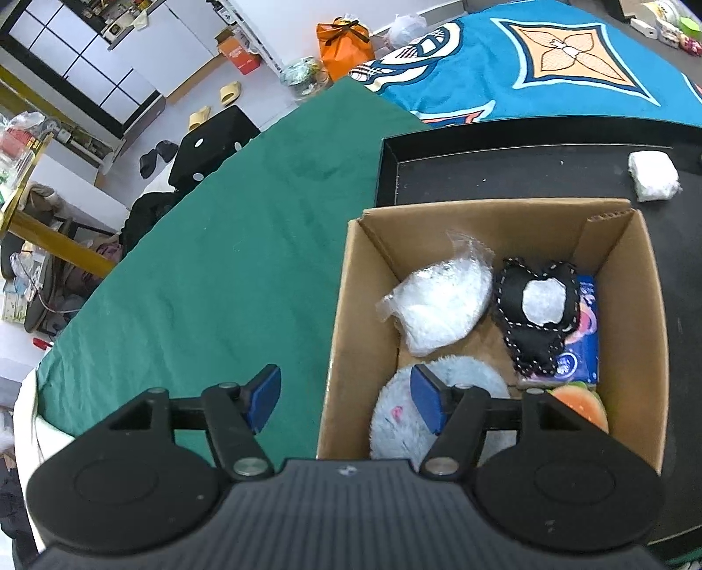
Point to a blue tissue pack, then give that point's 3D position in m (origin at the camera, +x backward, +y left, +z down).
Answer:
[583, 354], at (-0.143, -0.131, 0.034)

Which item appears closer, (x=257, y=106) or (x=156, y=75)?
(x=257, y=106)

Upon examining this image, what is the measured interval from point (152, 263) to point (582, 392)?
1.645 feet

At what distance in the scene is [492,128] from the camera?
23.0 centimetres

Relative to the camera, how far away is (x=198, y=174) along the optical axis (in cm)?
89.5

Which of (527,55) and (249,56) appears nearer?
(527,55)

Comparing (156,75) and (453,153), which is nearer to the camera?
(453,153)

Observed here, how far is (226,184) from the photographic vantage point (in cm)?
39.3

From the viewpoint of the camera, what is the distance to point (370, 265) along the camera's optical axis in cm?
17.2

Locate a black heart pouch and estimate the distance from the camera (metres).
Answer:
(535,315), 0.152 metres

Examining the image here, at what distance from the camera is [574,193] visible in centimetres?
20.4

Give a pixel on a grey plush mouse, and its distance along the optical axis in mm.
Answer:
(395,420), 141 mm

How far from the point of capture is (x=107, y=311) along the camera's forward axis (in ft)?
1.444

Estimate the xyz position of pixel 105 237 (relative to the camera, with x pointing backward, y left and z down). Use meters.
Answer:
(-1.229, 1.139, -0.264)

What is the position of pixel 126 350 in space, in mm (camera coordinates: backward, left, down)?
(-385, 312, 82)

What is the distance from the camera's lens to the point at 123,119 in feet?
6.878

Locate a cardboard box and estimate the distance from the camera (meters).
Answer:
(351,308), 0.153 meters

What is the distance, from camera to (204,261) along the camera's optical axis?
362 millimetres

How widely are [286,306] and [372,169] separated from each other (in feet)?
0.503

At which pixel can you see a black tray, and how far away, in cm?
(483, 171), 24.7 cm

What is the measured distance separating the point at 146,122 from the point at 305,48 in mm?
1800

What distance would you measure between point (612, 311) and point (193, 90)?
247.7 centimetres

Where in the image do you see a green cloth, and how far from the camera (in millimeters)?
(220, 262), 349 millimeters
